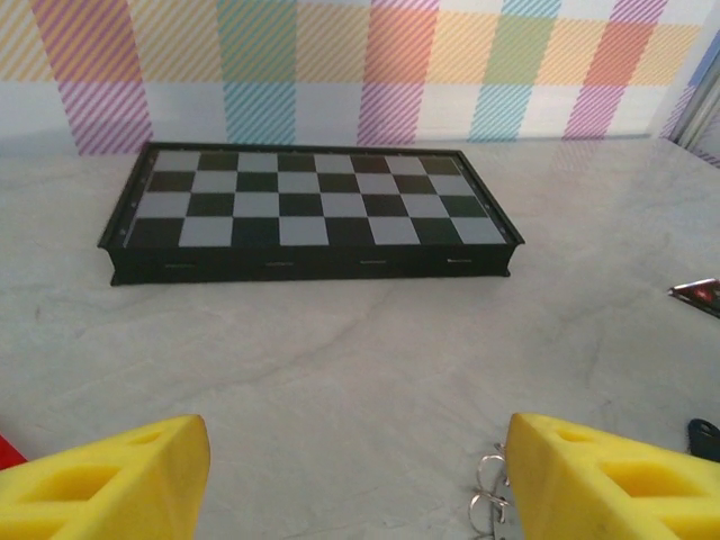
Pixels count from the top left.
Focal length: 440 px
How far is pixel (385, 469) from where the picture was taken, in meters? Format: JSON
Answer: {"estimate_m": 0.270}
I'd like the distance from the camera to pixel (369, 150). Answer in meters. Format: JSON
Answer: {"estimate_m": 0.504}
Tell me how far it is between pixel (629, 444) and pixel (115, 160). Answer in meters. Format: JSON
Answer: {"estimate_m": 0.565}
how far is pixel (209, 93) from pixel (27, 316) in real life
Answer in meters. Format: JSON
Answer: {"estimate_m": 0.323}
Based on this photo, what's the distance between pixel (90, 50) and pixel (369, 150), in meters? Format: JSON
Answer: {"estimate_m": 0.315}
I wonder if pixel (209, 93) is further away from the camera than pixel (629, 444). Format: JSON
Answer: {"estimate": true}
Say the depth of pixel (27, 316). Answer in meters. Format: JSON
Answer: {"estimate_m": 0.330}
What's the range from the camera to pixel (115, 160), in meters? Format: JSON
Answer: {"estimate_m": 0.509}
